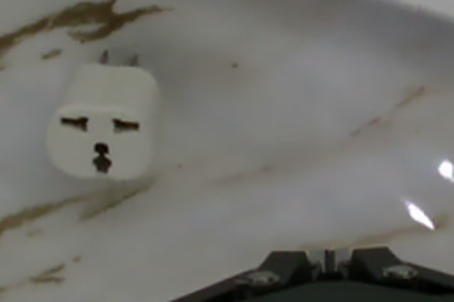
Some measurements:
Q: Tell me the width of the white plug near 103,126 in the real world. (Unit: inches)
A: I'd put it at 1.6 in.
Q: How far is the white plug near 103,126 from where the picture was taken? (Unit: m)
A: Around 0.319 m.
